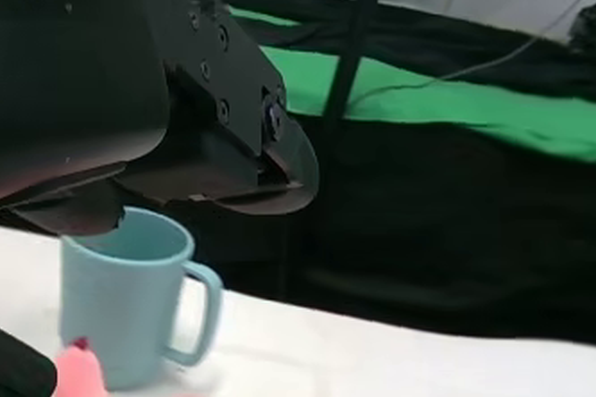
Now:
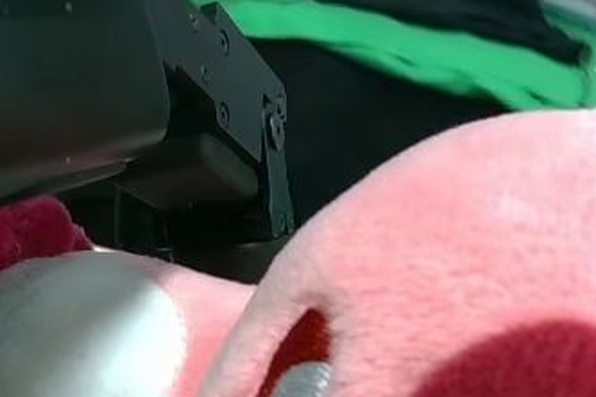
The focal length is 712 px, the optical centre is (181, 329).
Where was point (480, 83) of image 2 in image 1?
out of view
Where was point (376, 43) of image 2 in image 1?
[510, 121]
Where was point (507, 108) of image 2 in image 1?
out of view
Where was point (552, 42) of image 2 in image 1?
out of view
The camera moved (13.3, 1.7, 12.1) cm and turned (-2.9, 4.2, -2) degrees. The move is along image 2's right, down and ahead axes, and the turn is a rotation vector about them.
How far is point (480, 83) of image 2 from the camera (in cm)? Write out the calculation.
Match in image 1: out of view, so can't triangulate
Depth by eye ≈ 68.0 cm
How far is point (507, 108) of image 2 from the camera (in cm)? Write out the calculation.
Match in image 1: out of view, so can't triangulate
Depth by eye ≈ 67.5 cm
